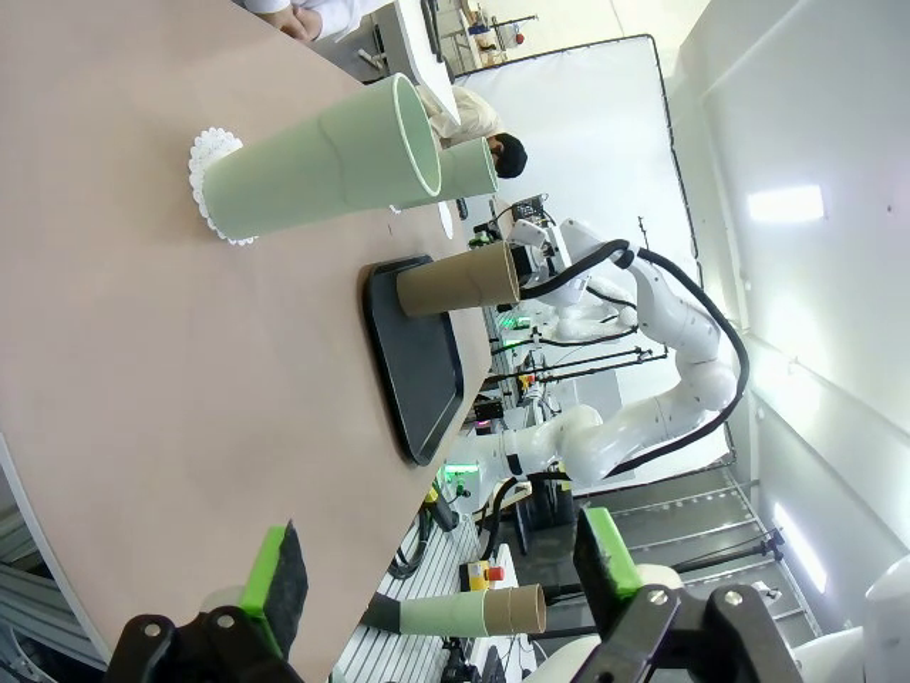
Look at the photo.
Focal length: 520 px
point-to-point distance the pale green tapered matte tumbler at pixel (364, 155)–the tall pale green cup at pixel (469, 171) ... 17.5 inches
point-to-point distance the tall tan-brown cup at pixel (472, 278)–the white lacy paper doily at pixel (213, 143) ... 14.7 inches
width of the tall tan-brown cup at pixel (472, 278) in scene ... 2.7 inches
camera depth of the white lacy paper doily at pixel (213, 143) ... 13.8 inches
